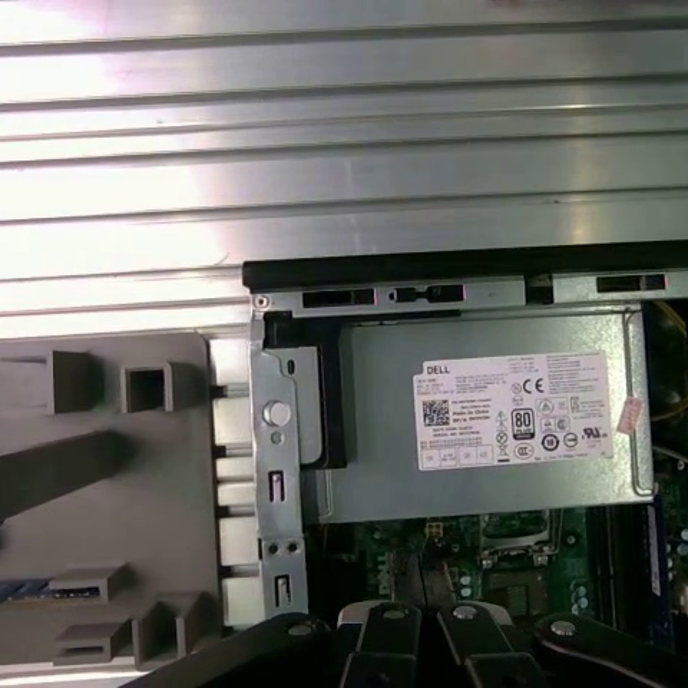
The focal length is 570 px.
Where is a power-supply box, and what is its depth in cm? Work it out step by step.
Location: (486, 432)
Endpoints: (344, 421), (643, 402)
Span in pixels = sqrt((643 - 344)^2 + (421 - 402)^2) = 300 px
Physical span: about 11.8 cm
Distance = focal length * physical span / span in pixels = 570 * 11.8 / 300 = 22.4 cm
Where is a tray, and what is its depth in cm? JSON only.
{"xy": [72, 475], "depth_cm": 32.0}
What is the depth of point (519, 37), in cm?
39.0
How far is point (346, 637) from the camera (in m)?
0.105
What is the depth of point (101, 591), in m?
0.344
